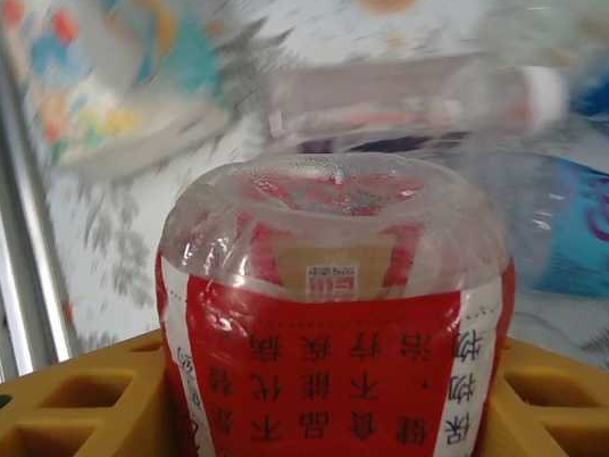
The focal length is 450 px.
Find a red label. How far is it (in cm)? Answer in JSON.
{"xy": [332, 322], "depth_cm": 5.7}
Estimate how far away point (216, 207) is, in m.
0.07
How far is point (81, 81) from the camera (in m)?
0.24
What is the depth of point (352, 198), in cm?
8.1
